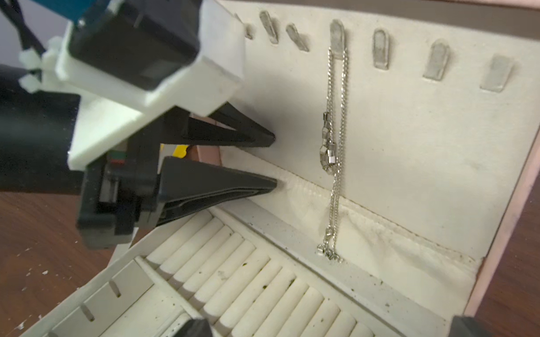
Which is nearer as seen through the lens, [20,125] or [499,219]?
[499,219]

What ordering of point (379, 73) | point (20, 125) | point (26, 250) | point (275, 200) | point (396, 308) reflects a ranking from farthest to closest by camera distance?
point (26, 250), point (275, 200), point (396, 308), point (20, 125), point (379, 73)

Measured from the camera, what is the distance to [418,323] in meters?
0.178

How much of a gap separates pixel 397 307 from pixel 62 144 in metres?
0.213

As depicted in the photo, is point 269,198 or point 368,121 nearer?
point 368,121

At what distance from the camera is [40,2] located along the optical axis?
9.2 centimetres

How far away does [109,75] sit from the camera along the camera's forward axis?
4.37 inches

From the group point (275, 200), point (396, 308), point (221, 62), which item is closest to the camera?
point (221, 62)

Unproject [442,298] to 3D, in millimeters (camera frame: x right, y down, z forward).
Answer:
(107, 75, 170)

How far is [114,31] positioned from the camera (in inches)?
3.71

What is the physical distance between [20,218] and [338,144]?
1.524ft

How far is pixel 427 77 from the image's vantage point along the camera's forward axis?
125 mm

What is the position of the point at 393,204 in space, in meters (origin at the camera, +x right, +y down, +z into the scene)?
(0.078, 0.021, 0.175)

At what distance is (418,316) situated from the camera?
0.180m

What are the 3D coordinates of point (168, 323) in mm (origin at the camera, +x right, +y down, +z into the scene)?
(-76, 113, 255)

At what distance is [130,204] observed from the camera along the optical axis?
0.183 meters

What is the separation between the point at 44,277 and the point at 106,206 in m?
0.271

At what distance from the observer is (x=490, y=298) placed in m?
0.246

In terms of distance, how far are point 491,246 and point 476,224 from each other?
0.013m

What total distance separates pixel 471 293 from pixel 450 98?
0.102 m

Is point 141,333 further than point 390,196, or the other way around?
point 141,333

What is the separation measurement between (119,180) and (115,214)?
18 mm

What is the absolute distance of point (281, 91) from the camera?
20.1cm
